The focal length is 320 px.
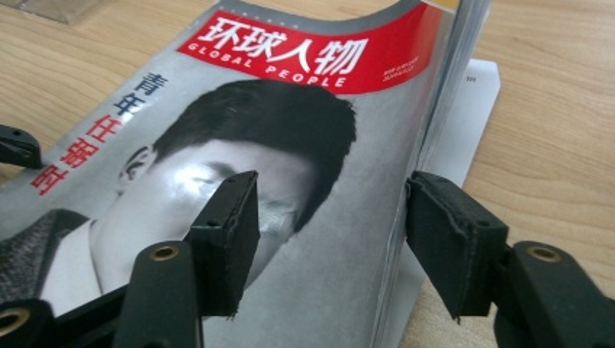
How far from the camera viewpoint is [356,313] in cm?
11.8

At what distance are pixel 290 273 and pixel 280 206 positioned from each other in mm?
31

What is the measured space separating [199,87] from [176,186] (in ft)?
0.234

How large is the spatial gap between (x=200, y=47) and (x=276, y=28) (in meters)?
0.054

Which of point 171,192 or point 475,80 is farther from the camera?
point 475,80

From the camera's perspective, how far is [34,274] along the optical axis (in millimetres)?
139

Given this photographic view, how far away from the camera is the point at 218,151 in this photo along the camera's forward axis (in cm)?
16.4

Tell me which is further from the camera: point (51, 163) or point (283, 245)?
point (51, 163)

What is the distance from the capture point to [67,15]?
0.278 meters

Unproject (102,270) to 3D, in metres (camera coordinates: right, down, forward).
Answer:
(-0.088, 0.042, 0.135)

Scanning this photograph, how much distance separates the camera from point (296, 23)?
217 millimetres

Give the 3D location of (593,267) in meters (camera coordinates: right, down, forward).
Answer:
(0.107, 0.035, 0.117)

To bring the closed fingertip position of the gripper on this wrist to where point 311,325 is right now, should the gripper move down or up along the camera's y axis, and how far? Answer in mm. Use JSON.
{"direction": "down", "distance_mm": 50}

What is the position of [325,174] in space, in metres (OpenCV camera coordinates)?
(0.009, 0.001, 0.153)

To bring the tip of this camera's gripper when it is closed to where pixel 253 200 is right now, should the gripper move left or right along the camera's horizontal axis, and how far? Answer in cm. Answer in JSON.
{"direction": "left", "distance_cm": 2.5}

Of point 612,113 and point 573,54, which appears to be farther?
point 573,54

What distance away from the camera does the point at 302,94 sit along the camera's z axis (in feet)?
0.599

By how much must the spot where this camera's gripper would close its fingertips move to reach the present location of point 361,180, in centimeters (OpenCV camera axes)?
(1.7, -0.3, 3.7)

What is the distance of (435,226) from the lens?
3.17 inches

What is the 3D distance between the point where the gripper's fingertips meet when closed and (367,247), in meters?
0.034

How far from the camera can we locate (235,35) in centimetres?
21.7

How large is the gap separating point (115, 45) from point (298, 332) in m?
0.248

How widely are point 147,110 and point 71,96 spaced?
71 mm

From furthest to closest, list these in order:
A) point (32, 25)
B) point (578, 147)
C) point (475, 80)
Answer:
point (32, 25) → point (475, 80) → point (578, 147)

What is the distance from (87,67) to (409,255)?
0.256 metres

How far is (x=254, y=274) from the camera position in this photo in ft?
0.426

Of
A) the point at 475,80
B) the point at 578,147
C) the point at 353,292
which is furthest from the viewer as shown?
the point at 475,80
